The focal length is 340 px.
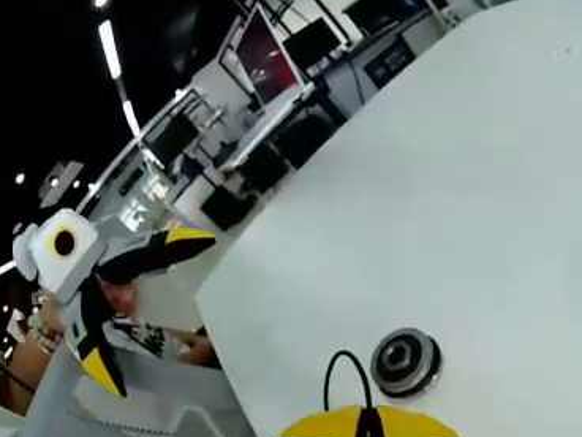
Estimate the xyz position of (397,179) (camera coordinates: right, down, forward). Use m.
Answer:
(0.123, -0.046, 0.376)

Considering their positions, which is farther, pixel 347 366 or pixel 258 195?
pixel 258 195

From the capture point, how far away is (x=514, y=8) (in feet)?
2.099

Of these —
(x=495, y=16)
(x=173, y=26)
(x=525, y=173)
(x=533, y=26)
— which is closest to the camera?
(x=525, y=173)

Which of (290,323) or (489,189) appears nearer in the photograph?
(489,189)

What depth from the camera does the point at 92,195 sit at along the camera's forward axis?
16.429 ft

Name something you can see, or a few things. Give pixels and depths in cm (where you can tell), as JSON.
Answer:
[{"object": "thin black rubber ring", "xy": [339, 382]}, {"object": "bench", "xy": [573, 184], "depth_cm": 18.0}]

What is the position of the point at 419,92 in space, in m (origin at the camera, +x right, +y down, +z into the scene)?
(0.228, -0.239, 0.560)

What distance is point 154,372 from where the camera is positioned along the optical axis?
1.058ft

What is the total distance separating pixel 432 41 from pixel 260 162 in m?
2.354

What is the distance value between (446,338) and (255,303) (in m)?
0.268

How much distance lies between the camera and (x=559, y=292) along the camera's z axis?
0.141 meters

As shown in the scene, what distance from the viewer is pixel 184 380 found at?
1.087 feet

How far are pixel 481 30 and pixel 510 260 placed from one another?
0.757 metres

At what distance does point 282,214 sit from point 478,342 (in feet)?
1.435

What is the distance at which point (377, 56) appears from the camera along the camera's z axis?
2.027m

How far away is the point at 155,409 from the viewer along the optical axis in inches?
10.58

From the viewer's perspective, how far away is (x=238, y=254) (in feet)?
1.947
